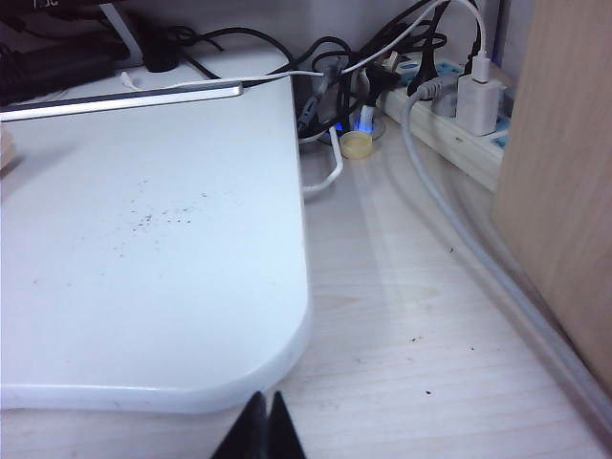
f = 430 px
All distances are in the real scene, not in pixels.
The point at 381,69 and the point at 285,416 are 42.9 centimeters apart.
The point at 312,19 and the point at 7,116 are 34.7 centimeters apart.
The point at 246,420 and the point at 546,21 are 24.3 centimeters apart.
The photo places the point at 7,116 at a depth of 42.7 centimeters.
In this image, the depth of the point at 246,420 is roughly 8.4 centimeters.
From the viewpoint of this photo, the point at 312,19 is 52.9 centimeters away.
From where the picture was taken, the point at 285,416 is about 8.5 centimeters away.
